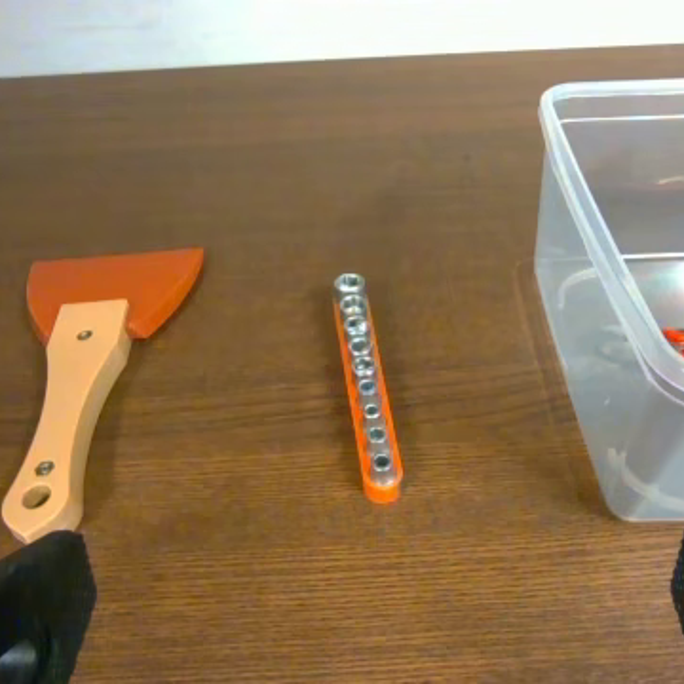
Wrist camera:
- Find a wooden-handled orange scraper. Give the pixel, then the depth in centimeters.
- x=84, y=388, 27.4 centimeters
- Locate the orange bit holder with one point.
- x=363, y=386
